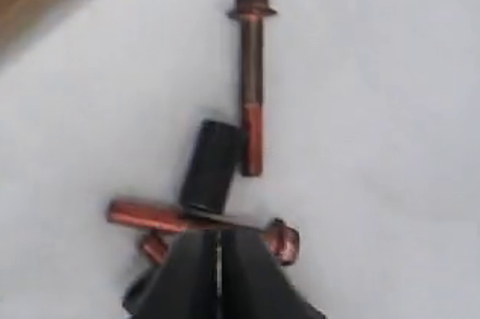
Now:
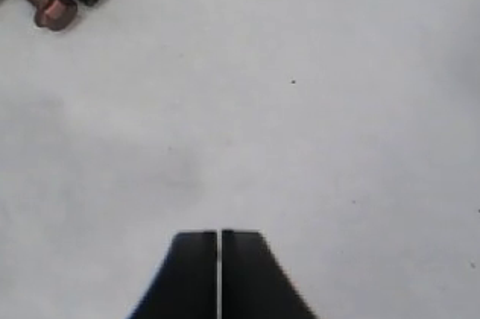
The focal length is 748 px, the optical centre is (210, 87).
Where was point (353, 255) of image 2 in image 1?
out of view
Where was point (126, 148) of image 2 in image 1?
out of view
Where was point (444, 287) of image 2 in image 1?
out of view
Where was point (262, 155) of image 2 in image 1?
out of view
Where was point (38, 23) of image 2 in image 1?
out of view
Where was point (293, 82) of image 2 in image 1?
out of view
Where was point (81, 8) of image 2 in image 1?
out of view
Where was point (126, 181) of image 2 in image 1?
out of view
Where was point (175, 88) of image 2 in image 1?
out of view
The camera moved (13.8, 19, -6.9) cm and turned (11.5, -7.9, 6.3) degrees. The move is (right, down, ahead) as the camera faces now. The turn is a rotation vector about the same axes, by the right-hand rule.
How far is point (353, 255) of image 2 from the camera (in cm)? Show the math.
In image 1: out of view, so can't triangulate
Depth by eye ~ 31.5 cm
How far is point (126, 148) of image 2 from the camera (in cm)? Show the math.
In image 1: out of view, so can't triangulate
Depth by eye ~ 31.2 cm
